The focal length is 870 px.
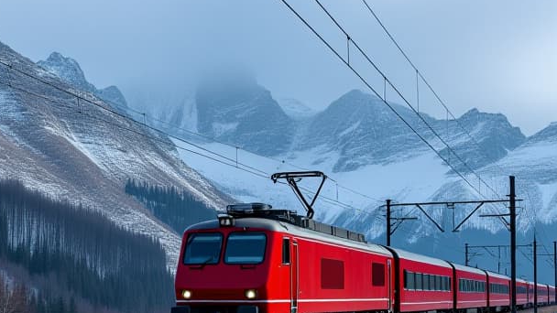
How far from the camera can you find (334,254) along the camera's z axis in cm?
2697

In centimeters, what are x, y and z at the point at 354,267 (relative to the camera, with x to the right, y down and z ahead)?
(252, 371, 2903)

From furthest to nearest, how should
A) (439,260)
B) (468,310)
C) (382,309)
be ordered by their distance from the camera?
1. (468,310)
2. (439,260)
3. (382,309)

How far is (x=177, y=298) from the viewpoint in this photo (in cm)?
2290

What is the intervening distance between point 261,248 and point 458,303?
3168cm

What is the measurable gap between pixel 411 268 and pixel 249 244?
1742 cm

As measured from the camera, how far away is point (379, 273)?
107ft

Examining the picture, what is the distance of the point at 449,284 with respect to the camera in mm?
48849

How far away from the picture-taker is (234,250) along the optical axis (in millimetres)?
22835

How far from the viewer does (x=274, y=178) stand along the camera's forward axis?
28569 millimetres

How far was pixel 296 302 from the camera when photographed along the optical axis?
23762 millimetres

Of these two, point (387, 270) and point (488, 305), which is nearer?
point (387, 270)

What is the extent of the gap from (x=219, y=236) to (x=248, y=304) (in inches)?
88.8

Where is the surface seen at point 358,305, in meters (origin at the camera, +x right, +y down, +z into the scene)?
(2.73, 5.06, 29.59)

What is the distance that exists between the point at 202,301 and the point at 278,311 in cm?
198

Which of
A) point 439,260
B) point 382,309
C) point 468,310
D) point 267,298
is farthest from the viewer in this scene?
point 468,310

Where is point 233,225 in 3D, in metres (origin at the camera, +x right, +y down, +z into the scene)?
(-1.21, 1.85, 23.34)

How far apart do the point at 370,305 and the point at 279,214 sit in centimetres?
764

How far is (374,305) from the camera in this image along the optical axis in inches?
1250

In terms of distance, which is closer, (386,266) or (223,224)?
(223,224)

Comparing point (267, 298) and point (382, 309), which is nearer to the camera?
point (267, 298)

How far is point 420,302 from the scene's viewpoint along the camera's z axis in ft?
133

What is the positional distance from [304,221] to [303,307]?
294 centimetres
